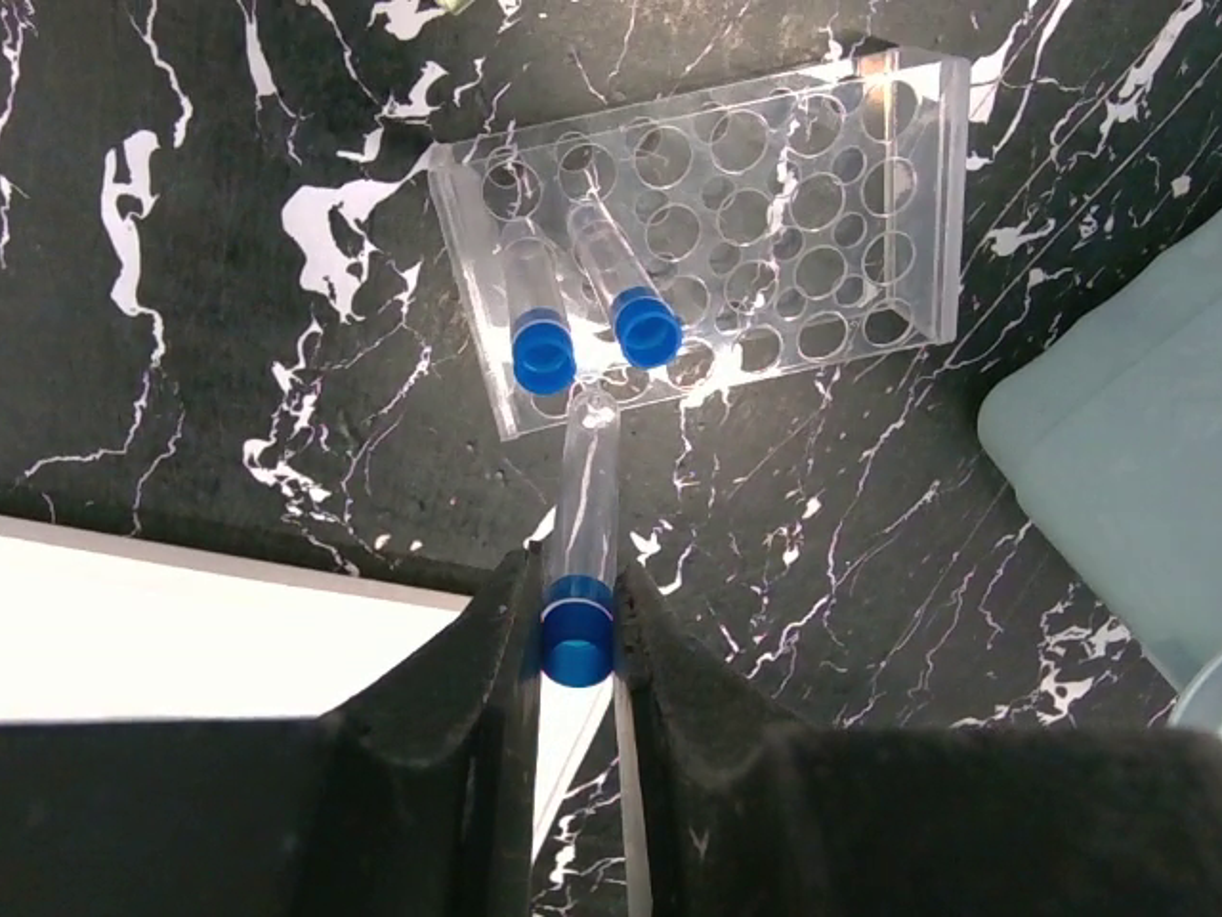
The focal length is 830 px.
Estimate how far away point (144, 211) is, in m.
0.221
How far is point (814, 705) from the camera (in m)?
0.360
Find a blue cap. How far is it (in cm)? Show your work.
Position in the image: (648, 325)
Endpoints: (628, 291), (664, 364)
Span in pixels = sqrt((664 - 628)^2 + (364 - 291)^2) = 81 px
Physical span: about 1.7 cm
Depth = focal length * physical span / span in pixels = 830 * 1.7 / 81 = 17.4 cm
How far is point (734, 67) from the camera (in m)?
0.221
